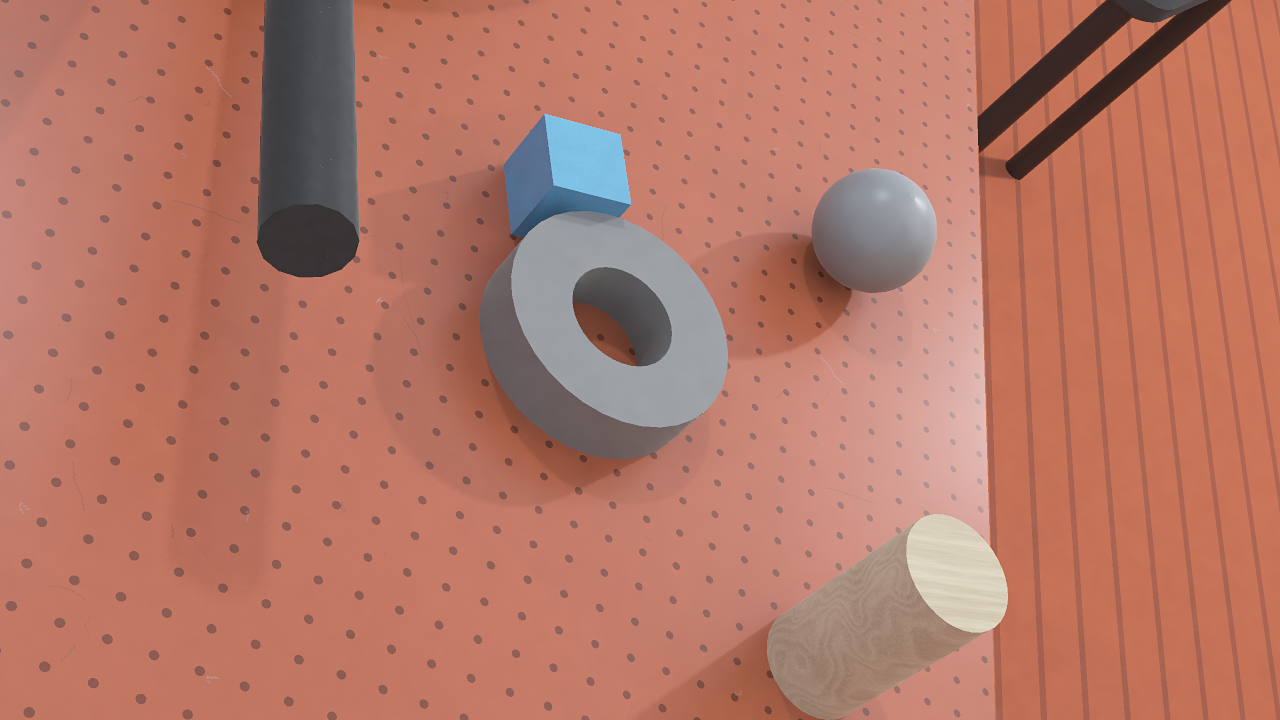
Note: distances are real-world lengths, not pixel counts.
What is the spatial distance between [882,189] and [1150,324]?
1.68m

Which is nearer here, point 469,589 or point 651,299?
point 469,589

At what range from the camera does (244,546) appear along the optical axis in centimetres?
41.6

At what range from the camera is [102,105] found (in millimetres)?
459

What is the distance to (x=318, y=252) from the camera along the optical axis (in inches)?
15.34

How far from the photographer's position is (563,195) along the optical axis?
49.9cm

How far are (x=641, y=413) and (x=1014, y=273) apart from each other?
5.357ft

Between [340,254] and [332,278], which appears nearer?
[340,254]

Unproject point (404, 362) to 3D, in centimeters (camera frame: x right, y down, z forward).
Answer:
(-6.2, 0.1, 46.8)

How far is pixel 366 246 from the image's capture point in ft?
1.58

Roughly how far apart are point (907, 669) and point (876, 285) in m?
0.15

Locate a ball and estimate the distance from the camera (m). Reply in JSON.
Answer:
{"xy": [874, 230], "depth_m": 0.550}

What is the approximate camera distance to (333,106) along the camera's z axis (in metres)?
0.41

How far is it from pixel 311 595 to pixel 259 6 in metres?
0.18

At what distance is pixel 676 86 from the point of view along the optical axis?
0.59m

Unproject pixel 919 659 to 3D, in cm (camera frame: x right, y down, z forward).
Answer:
(7.1, 7.6, 45.2)

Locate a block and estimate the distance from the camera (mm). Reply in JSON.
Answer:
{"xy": [565, 173], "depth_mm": 500}

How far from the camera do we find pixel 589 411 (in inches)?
18.53

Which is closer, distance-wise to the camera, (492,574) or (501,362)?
(492,574)
